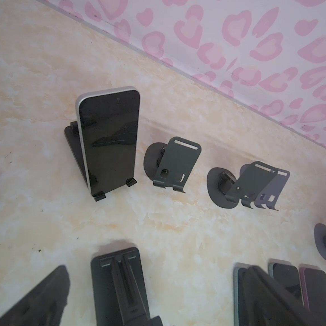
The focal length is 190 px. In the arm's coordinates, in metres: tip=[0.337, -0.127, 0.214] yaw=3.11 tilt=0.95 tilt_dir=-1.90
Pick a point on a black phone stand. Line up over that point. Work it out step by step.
Black phone stand: pixel (71, 139)
Where the gripper would land: (101, 266)
Gap right in the image ≈ -0.066 m
Gap up in the image ≈ 0.176 m
Image right, in the arm's axes = (cos(yaw), sin(yaw)) = (cos(3.11), sin(3.11)) = (-1.000, 0.032)
Image up, in the arm's axes = (-sin(yaw), cos(yaw)) = (-0.032, -1.000)
Move = gap right * image right + gap up * image up = -0.066 * (-1.000, 0.032) + 0.176 * (-0.032, -1.000) = (0.060, -0.178) m
Target = tip + move = (0.337, -0.127) + (0.060, -0.178) = (0.397, -0.305) m
Length of the move = sqrt(0.060^2 + (-0.178)^2) = 0.188 m
Lined up already (within 0.02 m)? 0.188 >= 0.02, so no
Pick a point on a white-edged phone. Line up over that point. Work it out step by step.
White-edged phone: pixel (109, 140)
Where the gripper would land: (101, 266)
Gap right in the image ≈ -0.016 m (measured parallel to the ground, though from here the point appears right of the landing spot)
Gap up in the image ≈ 0.131 m
Image right, in the arm's axes = (cos(yaw), sin(yaw)) = (cos(3.11), sin(3.11)) = (-1.000, 0.032)
Image up, in the arm's axes = (-sin(yaw), cos(yaw)) = (-0.032, -1.000)
Move = gap right * image right + gap up * image up = -0.016 * (-1.000, 0.032) + 0.131 * (-0.032, -1.000) = (0.012, -0.132) m
Target = tip + move = (0.337, -0.127) + (0.012, -0.132) = (0.349, -0.259) m
Length of the move = sqrt(0.012^2 + (-0.132)^2) = 0.133 m
Lined up already (within 0.02 m)? 0.133 >= 0.02, so no
